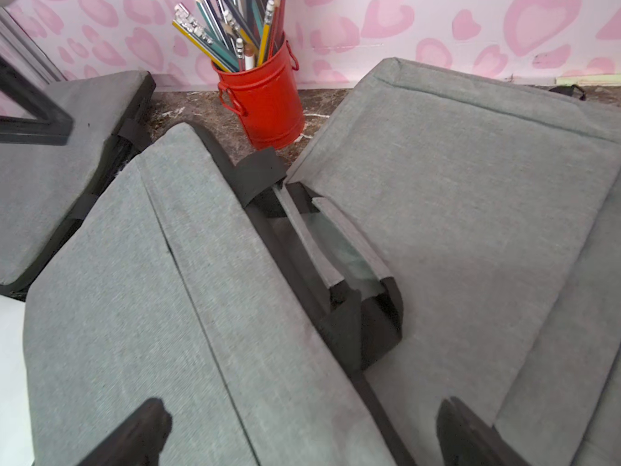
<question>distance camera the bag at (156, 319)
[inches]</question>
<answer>9.1 in</answer>
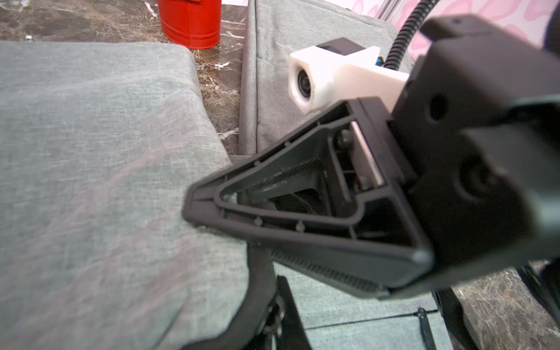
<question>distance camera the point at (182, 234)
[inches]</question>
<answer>3.0 in</answer>
